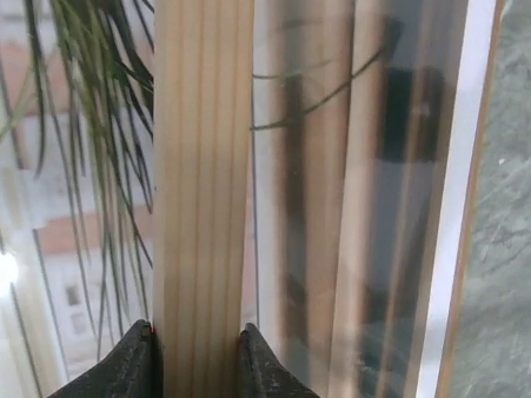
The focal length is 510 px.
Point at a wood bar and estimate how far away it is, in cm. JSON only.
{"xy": [204, 14], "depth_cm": 10.6}
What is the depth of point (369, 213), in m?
0.268
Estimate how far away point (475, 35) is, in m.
0.249
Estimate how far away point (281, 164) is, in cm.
23.7
